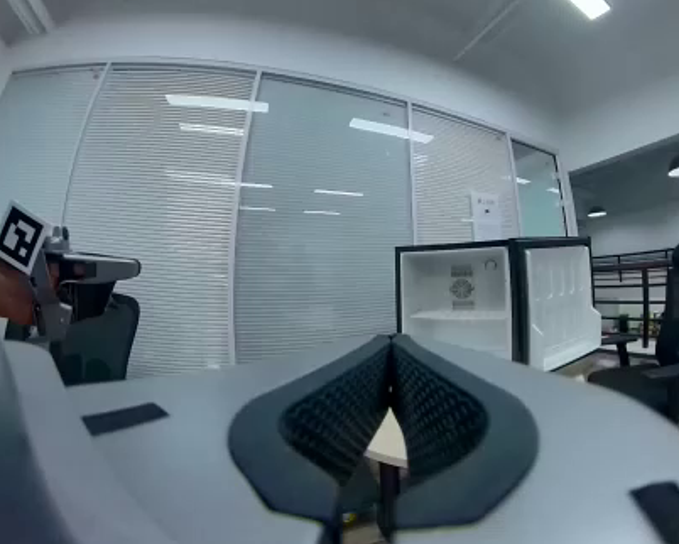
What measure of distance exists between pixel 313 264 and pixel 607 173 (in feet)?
11.98

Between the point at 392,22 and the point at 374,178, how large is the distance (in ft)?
5.04

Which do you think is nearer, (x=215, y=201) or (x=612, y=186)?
(x=215, y=201)

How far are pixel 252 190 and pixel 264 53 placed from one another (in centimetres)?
98.8

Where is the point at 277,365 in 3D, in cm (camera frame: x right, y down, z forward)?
(-2.1, 3.2, 9.0)

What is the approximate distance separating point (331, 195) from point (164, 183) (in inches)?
37.41

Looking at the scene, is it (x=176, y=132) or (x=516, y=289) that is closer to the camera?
(x=516, y=289)

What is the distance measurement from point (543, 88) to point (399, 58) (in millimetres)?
2076

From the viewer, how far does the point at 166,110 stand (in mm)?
1229

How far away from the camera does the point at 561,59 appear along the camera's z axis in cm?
149.5

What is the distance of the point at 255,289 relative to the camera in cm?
141.9

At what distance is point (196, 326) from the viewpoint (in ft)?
4.47

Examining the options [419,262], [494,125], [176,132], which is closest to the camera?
[419,262]

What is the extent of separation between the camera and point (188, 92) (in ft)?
4.08

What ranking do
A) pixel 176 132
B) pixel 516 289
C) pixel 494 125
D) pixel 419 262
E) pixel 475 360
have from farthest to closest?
pixel 494 125 → pixel 176 132 → pixel 419 262 → pixel 516 289 → pixel 475 360

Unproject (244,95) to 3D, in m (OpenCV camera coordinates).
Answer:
(-0.637, -1.030, 1.324)

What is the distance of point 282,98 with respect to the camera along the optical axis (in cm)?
137.7

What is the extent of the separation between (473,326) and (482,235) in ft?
3.69

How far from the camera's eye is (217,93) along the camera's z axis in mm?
1285

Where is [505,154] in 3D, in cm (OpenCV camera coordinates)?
(148.2, -102.1, 180.3)

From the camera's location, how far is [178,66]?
120.6 cm

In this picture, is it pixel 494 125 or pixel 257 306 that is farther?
pixel 494 125

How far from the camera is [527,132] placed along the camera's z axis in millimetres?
1865
